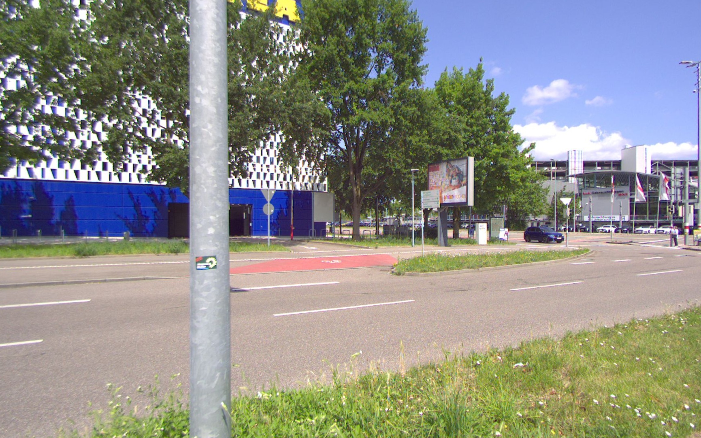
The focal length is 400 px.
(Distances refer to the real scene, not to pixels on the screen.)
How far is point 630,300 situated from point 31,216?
36.6 metres

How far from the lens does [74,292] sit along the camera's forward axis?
916 centimetres

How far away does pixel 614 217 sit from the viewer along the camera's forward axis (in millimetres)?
78298

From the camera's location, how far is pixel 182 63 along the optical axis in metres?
1.85

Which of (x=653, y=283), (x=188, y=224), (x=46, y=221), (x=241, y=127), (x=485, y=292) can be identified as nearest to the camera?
(x=188, y=224)

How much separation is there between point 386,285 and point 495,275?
13.5 feet

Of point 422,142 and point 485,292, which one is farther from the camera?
point 422,142

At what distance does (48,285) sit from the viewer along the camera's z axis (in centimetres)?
1010

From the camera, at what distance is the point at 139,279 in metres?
11.3

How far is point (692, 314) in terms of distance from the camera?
5661 mm

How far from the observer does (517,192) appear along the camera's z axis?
7395cm

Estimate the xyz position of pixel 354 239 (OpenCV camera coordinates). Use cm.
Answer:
(29, 128, 2536)

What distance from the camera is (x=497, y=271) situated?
1310cm

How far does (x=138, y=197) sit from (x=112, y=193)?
6.12ft

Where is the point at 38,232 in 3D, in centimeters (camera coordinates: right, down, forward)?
(-2334, 100, 2989)

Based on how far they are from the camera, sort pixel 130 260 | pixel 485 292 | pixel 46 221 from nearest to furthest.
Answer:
1. pixel 485 292
2. pixel 130 260
3. pixel 46 221

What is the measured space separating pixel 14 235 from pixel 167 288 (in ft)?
73.5

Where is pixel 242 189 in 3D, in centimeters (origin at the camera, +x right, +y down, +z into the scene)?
(-1046, -274, 3857)

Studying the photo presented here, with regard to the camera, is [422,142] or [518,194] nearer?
[422,142]

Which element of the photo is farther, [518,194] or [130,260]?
[518,194]

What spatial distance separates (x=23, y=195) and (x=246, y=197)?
16865mm

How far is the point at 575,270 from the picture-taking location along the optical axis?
12949 mm

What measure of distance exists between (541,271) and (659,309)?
6.91 metres
